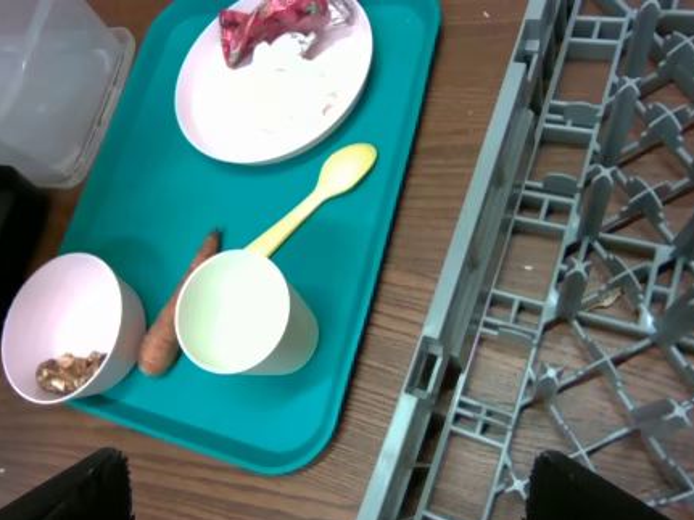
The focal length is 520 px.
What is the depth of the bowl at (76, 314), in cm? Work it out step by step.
True size ≈ 12.3 cm
Edge pixels: (14, 390), (123, 281)
Apparent size = √((123 − 14)² + (390 − 281)²) = 154 px
Depth = focal length × true size ÷ apparent size = 520 × 12.3 ÷ 154 = 41.5 cm
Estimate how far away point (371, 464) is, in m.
0.343
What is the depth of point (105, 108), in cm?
52.9
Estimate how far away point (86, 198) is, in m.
0.490
